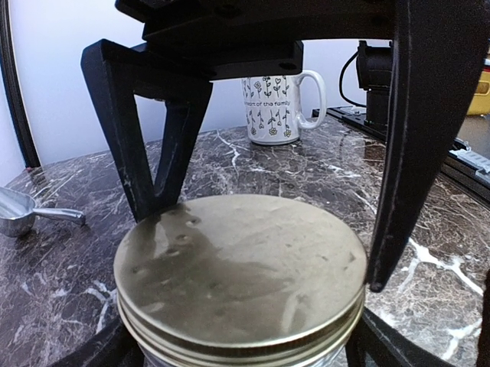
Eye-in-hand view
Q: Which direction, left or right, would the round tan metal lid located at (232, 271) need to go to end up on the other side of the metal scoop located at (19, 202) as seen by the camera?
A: left
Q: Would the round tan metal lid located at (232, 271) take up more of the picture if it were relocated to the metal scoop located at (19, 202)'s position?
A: no
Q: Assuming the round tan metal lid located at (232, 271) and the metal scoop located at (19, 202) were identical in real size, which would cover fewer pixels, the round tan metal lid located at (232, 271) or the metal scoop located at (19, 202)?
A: the metal scoop
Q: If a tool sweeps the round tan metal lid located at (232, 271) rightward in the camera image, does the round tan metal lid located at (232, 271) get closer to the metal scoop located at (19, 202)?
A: no
